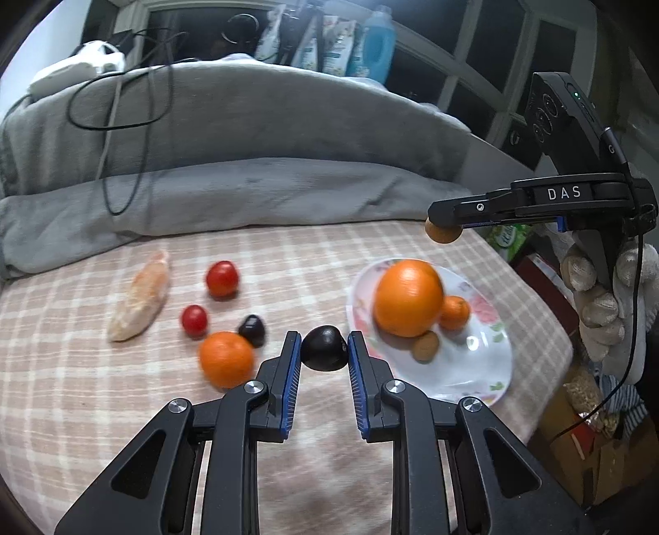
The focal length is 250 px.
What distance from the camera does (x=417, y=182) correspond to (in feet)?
1.300

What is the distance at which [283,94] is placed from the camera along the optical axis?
0.247m

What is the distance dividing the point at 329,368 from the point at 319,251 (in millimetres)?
197

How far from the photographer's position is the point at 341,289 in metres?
0.262

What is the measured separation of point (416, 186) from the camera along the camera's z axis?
39.4 cm

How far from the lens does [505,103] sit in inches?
47.71

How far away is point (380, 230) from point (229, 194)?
220mm

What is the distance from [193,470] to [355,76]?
78.6 centimetres

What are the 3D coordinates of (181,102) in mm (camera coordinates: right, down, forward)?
(-160, -191, 201)

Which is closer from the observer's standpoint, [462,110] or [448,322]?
[448,322]

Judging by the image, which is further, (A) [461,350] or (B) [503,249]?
(B) [503,249]

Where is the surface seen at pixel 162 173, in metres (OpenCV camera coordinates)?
(-0.185, -0.115, 0.229)

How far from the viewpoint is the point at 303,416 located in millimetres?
158

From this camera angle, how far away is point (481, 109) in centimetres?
124.2

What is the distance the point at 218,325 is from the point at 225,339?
0.148ft

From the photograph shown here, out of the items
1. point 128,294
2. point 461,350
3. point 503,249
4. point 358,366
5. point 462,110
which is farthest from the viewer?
point 462,110

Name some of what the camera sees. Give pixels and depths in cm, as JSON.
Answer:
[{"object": "small dark fruit", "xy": [323, 350], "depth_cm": 11.1}, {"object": "brown fruit", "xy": [426, 345], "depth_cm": 19.8}, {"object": "rolled grey blanket", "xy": [247, 197], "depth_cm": 27.5}, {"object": "flowered plate", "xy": [486, 366], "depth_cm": 19.6}]

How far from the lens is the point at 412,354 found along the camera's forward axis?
0.210 m
